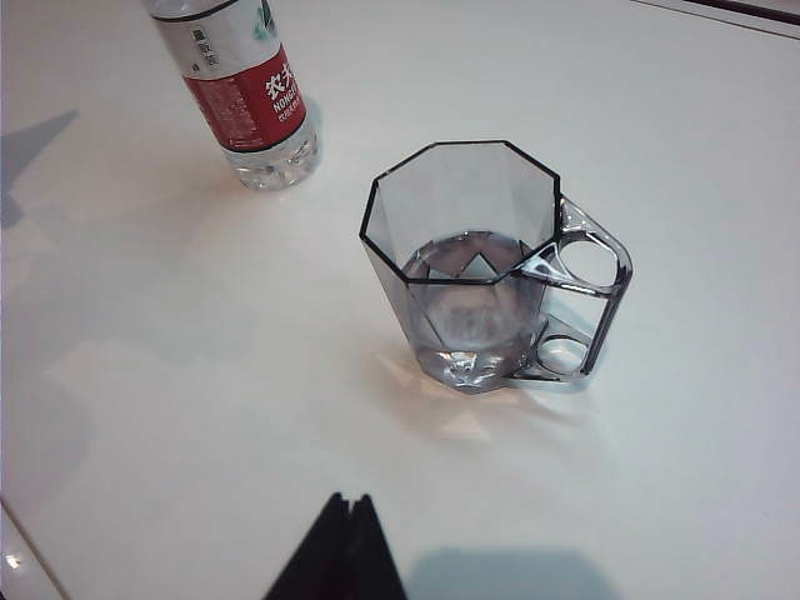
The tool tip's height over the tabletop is 165mm.
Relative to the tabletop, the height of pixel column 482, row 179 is 85mm.
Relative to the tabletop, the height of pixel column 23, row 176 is 0mm.
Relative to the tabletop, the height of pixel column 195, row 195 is 0mm.
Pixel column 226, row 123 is 61mm above the tabletop.
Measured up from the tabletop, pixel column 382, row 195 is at 97mm.
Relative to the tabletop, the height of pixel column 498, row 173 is 90mm.
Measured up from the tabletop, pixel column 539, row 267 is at 99mm.
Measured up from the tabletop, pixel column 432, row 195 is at 81mm.
